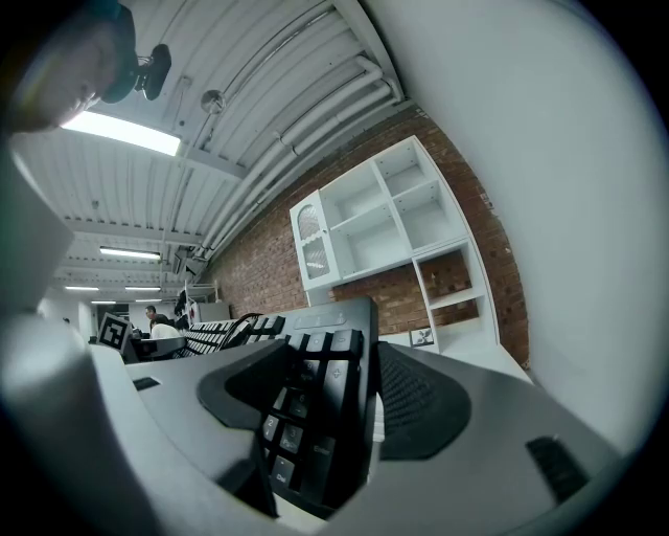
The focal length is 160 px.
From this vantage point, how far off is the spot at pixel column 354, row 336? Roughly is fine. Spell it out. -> ten centimetres
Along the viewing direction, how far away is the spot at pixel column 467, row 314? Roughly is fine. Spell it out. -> seventy-seven centimetres
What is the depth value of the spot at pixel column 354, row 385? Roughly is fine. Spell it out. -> eight centimetres
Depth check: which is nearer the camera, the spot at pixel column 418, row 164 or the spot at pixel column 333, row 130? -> the spot at pixel column 418, row 164
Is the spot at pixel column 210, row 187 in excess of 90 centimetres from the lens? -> yes
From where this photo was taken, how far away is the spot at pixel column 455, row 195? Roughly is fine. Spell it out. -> eighty-four centimetres
